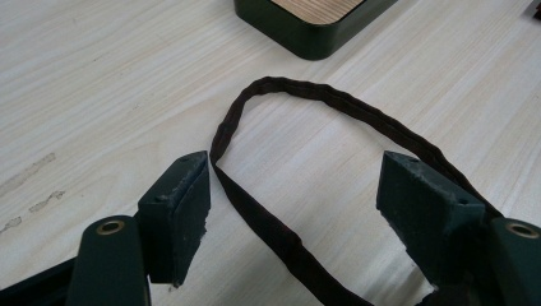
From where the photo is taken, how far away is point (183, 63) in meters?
0.201

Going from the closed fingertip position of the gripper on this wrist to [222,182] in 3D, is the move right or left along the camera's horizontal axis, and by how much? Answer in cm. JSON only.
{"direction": "left", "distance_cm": 3.7}

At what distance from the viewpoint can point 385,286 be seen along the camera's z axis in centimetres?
13.5

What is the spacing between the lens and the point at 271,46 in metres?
0.210

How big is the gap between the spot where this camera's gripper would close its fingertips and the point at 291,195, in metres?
0.045

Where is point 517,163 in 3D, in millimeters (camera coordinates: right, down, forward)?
(150, 6, 167)

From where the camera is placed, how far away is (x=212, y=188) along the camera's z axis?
0.514 ft

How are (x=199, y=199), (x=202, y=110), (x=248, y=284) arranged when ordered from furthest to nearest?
(x=202, y=110)
(x=248, y=284)
(x=199, y=199)

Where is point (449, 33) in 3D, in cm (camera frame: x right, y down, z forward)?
(14.3, -9.6, 21.9)

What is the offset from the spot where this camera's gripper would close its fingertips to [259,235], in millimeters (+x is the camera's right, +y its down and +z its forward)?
(-15, 35, 31)

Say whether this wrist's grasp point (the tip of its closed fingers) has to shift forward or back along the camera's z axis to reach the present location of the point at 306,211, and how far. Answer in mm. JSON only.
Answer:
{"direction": "forward", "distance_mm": 38}

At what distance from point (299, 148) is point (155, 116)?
0.095 meters

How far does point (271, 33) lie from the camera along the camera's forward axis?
20.9 cm

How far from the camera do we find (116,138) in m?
0.171

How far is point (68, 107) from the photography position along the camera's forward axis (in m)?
0.182

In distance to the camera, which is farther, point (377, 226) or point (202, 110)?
point (202, 110)

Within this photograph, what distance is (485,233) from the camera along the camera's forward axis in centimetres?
6.5

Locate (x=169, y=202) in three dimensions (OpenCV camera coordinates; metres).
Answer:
(-0.025, 0.012, 0.067)

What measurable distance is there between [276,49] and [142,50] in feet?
0.329

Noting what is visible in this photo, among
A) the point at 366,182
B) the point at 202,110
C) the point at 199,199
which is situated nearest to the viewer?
the point at 199,199

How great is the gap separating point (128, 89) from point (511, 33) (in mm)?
297

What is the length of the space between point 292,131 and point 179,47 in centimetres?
11.1

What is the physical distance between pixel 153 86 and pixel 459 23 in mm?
246

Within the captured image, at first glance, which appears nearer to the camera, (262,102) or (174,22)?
(262,102)

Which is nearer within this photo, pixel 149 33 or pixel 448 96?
pixel 448 96

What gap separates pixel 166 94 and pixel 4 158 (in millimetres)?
101

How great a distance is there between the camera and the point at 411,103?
18.7 cm
